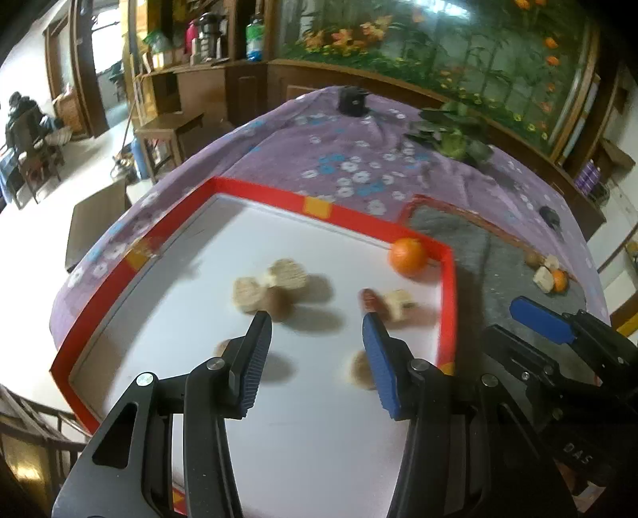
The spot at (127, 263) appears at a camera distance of 0.163 m.
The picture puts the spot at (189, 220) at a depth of 0.226 m.
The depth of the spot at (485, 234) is 0.266 m.
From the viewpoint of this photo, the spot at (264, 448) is 0.114 m away.
